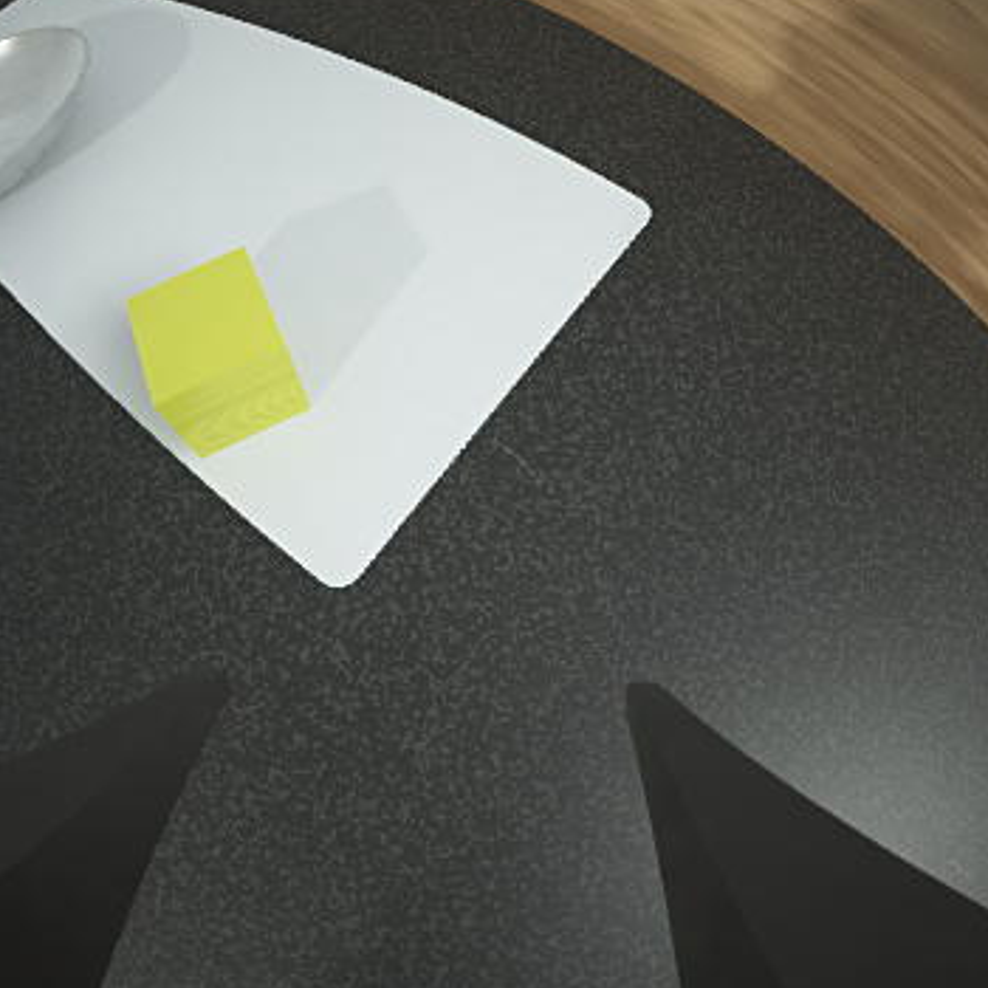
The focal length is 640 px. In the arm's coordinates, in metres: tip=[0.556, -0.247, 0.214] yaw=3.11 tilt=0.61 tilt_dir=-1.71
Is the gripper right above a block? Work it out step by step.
Block: at (215, 354)
Where the gripper would land if lowered straight down: (431, 695)
Offset right in the picture ≈ -0.071 m
Offset up in the picture ≈ 0.095 m
Picture right, in the arm's axes = (cos(yaw), sin(yaw)) = (cos(3.11), sin(3.11)) = (-1.000, 0.032)
Picture up, in the arm's axes = (-sin(yaw), cos(yaw)) = (-0.032, -1.000)
Move = offset right × picture right + offset up × picture up = -0.071 × (-1.000, 0.032) + 0.095 × (-0.032, -1.000) = (0.068, -0.097) m
New position = tip + move = (0.556, -0.247) + (0.068, -0.097) = (0.624, -0.344) m
Length of the move = √(0.068² + (-0.097)²) = 0.118 m
Lined up (within 0.02 m)? 0.118 ≥ 0.02, so no
